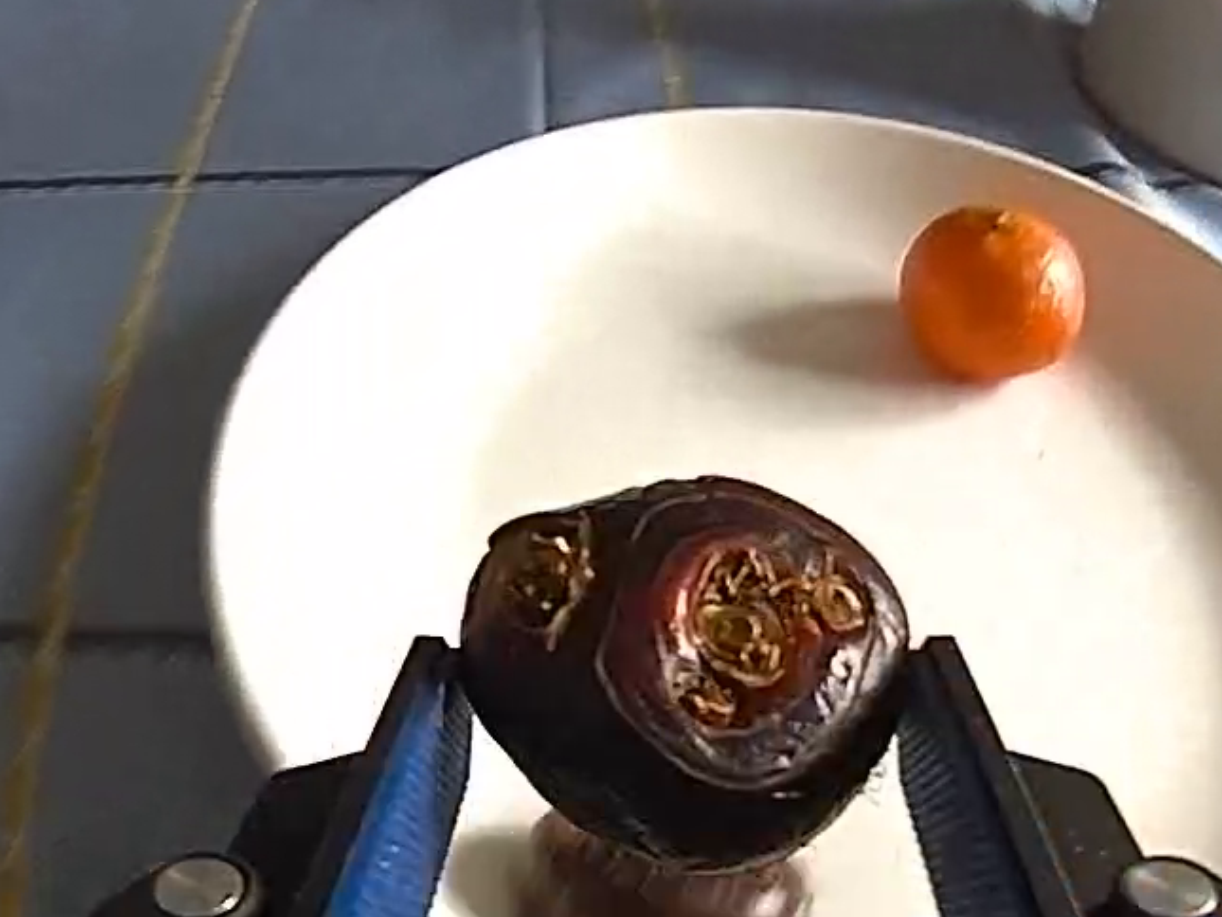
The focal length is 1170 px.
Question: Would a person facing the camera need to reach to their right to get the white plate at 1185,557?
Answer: no

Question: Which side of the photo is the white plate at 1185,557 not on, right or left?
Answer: left

